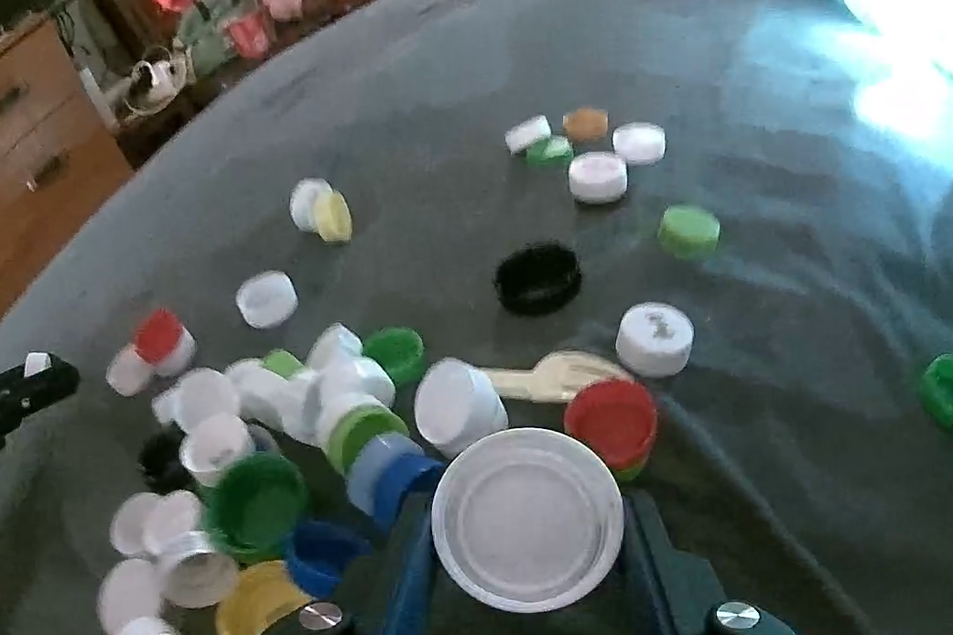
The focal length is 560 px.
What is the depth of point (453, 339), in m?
0.26
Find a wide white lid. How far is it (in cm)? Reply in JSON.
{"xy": [528, 521], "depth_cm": 11.0}
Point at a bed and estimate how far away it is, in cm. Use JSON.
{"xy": [794, 134], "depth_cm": 32.4}
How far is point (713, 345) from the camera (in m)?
0.23
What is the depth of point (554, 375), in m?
0.22
